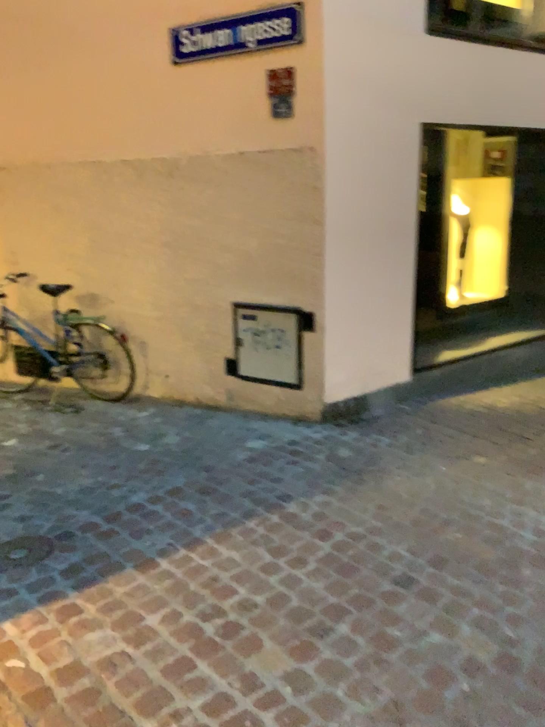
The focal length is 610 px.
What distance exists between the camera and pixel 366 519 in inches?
107

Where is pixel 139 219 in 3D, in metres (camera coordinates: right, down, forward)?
(-0.95, -0.98, 4.35)

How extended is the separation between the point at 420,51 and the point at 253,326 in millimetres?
1990

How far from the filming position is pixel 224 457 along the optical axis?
3451 millimetres

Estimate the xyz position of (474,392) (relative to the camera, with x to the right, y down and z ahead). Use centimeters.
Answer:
(149, 27, 448)

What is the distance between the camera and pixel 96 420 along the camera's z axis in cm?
431

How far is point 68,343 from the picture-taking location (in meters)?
4.75

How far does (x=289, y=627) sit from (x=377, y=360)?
7.61 ft

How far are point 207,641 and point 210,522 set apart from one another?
0.79 m

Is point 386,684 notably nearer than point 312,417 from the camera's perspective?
Yes

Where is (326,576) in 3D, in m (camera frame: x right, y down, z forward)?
(0.21, 0.84, 2.30)

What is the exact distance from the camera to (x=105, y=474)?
3.31m

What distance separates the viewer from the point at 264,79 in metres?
3.57

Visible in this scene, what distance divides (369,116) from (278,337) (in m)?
1.45

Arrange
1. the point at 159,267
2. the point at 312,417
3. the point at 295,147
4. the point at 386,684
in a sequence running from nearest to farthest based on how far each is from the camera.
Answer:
the point at 386,684 < the point at 295,147 < the point at 312,417 < the point at 159,267

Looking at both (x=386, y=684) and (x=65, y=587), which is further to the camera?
(x=65, y=587)

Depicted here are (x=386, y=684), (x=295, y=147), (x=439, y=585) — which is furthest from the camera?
(x=295, y=147)

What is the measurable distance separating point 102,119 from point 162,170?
2.09 ft

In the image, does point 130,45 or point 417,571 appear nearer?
point 417,571

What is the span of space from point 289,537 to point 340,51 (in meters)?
2.62

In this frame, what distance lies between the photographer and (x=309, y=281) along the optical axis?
147 inches

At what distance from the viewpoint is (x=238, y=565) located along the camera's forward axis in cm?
239

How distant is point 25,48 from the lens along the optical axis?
4539 mm
